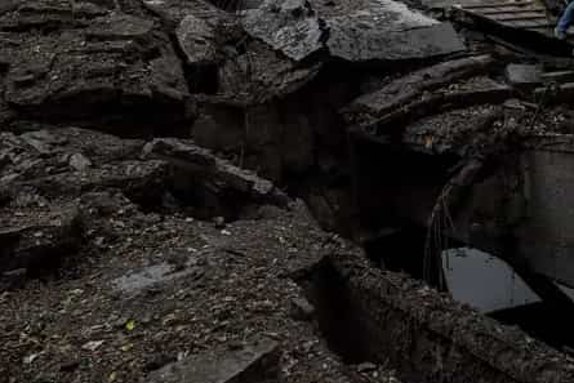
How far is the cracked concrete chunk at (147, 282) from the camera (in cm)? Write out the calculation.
Endpoints: (112, 289), (194, 268)
Physical span ≈ 38.7 cm
Span in the image = √((194 - 112)² + (289 - 268)²) = 85 px
Focal length ≈ 710 px
Depth = focal length × physical span / span in the image = 710 × 38.7 / 85 = 323.3 cm
